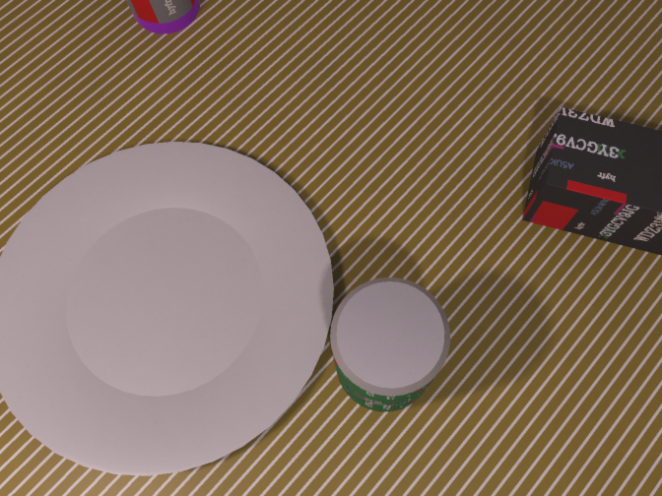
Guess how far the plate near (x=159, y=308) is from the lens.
About 51.2 centimeters

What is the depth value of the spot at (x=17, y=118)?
About 57.9 centimeters

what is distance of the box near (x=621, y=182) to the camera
About 45.8 centimeters

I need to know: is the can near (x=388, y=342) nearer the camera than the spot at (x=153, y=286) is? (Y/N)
Y

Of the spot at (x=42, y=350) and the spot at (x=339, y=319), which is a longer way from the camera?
The spot at (x=42, y=350)

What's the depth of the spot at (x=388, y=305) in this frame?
About 39.6 centimeters

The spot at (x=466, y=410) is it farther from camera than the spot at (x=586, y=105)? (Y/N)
N

